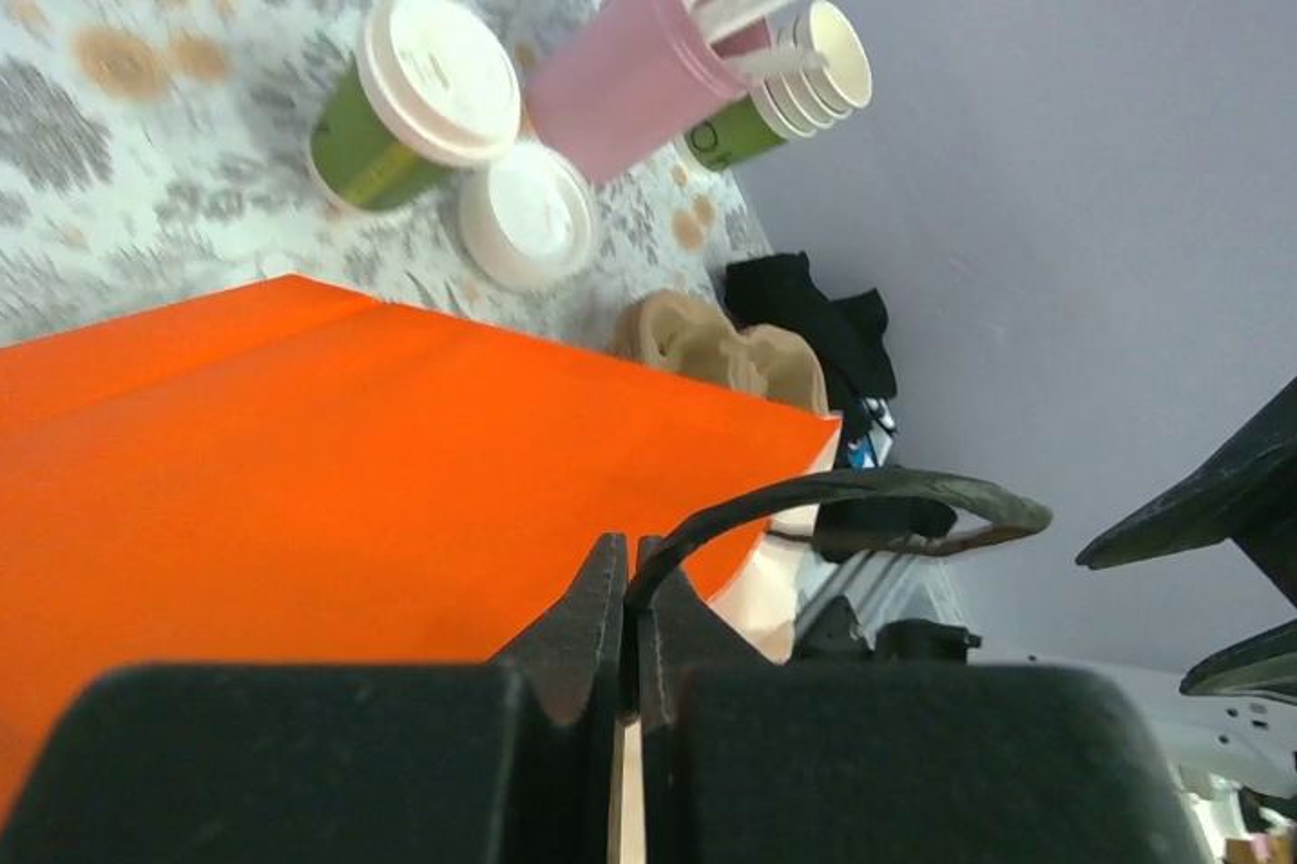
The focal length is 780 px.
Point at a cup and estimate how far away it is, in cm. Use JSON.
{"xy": [422, 109], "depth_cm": 37.4}
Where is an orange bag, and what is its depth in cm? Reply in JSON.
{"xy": [279, 471], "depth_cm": 22.4}
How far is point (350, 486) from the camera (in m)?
0.222
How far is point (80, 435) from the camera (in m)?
0.229
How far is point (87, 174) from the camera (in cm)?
37.1
